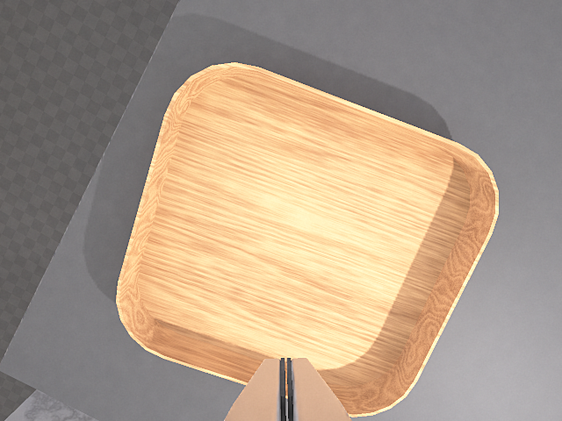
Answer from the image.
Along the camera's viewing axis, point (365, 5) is 27.4 cm out.
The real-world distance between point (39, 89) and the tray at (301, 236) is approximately 114.4 cm.
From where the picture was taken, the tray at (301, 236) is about 31.0 cm away.
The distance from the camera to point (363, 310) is 32.4 cm.
